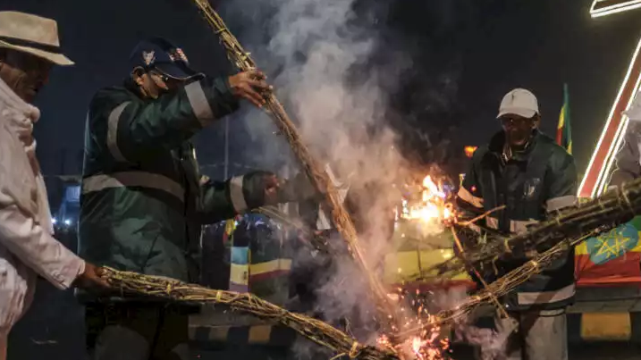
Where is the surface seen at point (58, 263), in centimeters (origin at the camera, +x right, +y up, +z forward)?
(-113, -37, 357)

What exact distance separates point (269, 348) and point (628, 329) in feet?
14.9

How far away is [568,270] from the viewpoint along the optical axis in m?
5.14

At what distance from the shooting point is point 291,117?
4.92 meters

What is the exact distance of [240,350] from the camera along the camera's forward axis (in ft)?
31.7

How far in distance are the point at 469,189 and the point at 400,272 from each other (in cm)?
82

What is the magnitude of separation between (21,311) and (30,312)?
441 inches

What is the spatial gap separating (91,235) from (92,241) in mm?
34

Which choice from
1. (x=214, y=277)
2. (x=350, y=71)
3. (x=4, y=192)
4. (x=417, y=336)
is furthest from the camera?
(x=214, y=277)

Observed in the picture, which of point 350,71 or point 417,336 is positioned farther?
point 350,71

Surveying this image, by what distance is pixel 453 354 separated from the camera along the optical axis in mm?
8744

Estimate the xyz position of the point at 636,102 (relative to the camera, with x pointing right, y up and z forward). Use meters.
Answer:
(1.96, 0.49, 4.70)

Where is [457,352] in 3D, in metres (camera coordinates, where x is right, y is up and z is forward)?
(1.58, -2.00, 8.94)

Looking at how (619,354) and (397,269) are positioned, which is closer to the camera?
(397,269)

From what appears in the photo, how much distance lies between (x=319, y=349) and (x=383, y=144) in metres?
1.48

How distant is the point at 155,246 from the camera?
4120 millimetres

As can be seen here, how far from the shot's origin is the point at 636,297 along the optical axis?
392 inches

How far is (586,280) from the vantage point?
10.1m

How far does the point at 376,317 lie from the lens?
4867 mm

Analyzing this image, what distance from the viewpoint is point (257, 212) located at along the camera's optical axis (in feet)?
16.1

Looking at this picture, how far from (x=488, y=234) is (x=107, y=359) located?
2.57m

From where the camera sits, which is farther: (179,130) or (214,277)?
(214,277)

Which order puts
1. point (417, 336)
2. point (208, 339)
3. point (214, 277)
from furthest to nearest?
point (214, 277) → point (208, 339) → point (417, 336)
